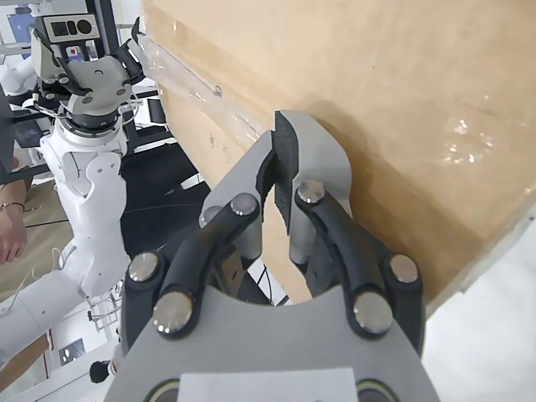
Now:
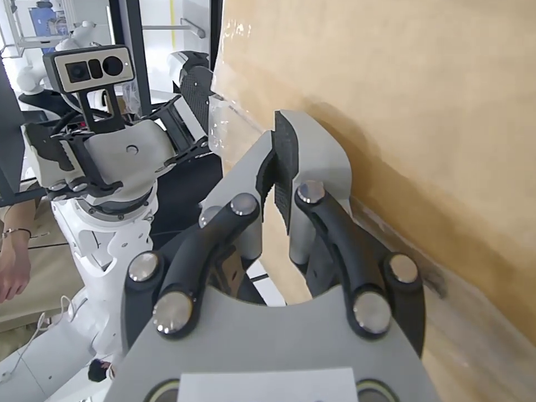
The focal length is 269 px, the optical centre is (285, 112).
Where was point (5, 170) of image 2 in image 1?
out of view
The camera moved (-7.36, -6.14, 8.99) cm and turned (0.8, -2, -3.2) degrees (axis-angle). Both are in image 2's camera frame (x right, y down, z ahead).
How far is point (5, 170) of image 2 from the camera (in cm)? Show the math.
Same point in image 1: out of view, so can't triangulate
Depth ~ 53.1 cm
